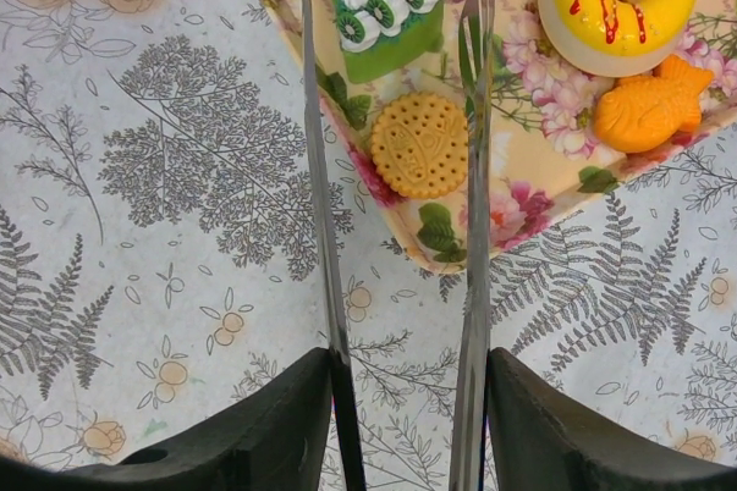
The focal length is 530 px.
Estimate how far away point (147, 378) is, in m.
0.25
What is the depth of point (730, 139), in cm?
26.1
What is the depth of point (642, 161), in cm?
24.4
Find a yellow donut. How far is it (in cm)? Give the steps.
Position in the image: (616, 32)
Opposite edges: (548, 36), (681, 36)
Size in the image = 681 - 548 = 133 px
Actual size ≈ 5.7 cm
Depth = focal length * actual size / size in the image = 530 * 5.7 / 133 = 22.7 cm
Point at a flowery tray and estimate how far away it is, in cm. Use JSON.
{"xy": [559, 169], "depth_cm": 25.3}
